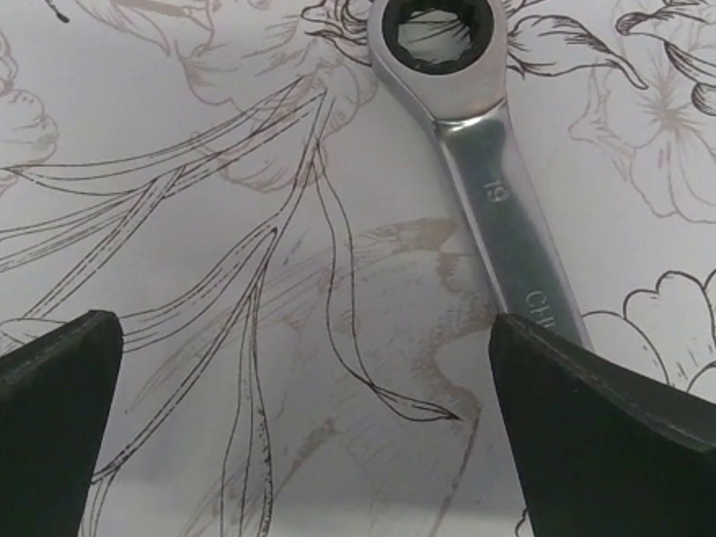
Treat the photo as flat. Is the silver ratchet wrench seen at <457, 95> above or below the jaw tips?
Above.
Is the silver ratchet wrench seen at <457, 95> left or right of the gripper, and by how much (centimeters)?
right by 4.5
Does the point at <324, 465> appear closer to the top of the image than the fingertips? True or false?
False.
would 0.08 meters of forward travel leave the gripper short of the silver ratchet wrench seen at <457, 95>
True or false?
False.
